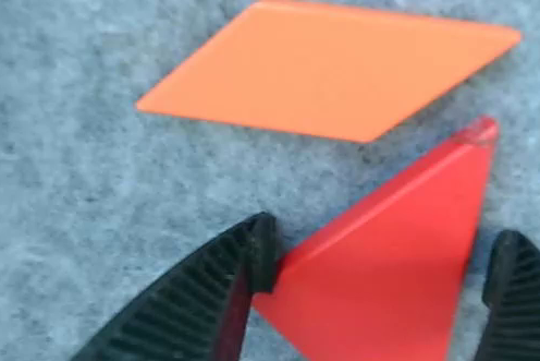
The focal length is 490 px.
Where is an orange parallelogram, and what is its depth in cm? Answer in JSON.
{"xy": [327, 70], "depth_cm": 9.2}
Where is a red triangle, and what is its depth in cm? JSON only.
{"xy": [392, 299], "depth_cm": 11.0}
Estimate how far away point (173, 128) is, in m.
0.109
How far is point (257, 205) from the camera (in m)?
0.114
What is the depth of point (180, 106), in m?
0.098
